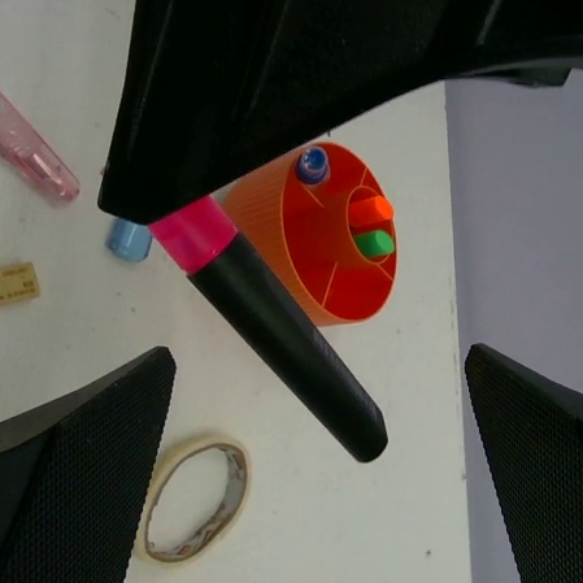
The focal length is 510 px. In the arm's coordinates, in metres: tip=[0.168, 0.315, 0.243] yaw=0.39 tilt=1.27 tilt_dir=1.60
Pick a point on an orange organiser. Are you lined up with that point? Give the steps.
Orange organiser: pixel (333, 238)
Going straight down, the gripper lands at: (24, 368)
Offset right in the picture ≈ 0.169 m
Offset up in the picture ≈ 0.100 m
Picture right, in the arm's axes = (cos(yaw), sin(yaw)) = (cos(0.39), sin(0.39)) = (0.925, 0.380)
Picture up, in the arm's axes = (-sin(yaw), cos(yaw)) = (-0.380, 0.925)
Move = offset right * picture right + offset up * picture up = 0.169 * (0.925, 0.380) + 0.100 * (-0.380, 0.925) = (0.118, 0.157) m
Target = tip + move = (0.168, 0.315) + (0.118, 0.157) = (0.286, 0.472) m
Distance to move = sqrt(0.118^2 + 0.157^2) = 0.196 m
Lined up (within 0.02 m)? 0.196 >= 0.02, so no
